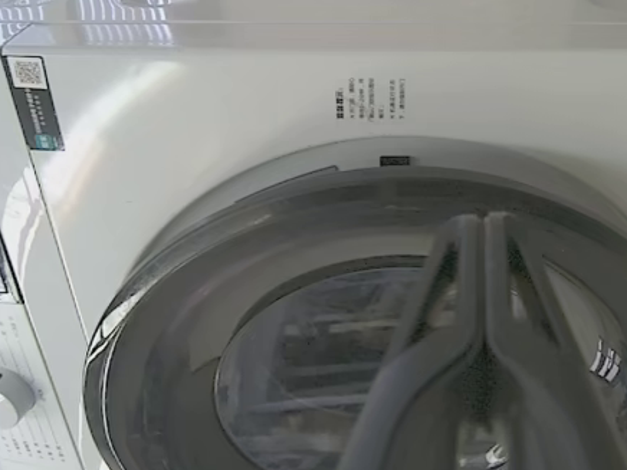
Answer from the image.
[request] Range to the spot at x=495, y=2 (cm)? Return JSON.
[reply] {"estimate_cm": 45.7}
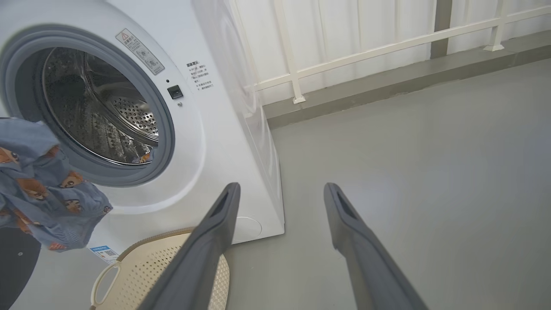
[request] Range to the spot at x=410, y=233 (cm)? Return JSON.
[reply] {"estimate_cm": 46.2}
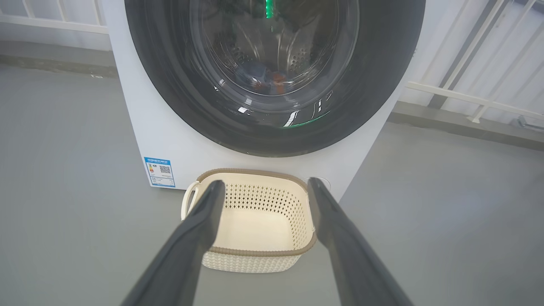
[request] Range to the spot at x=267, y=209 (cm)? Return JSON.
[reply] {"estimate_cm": 58.9}
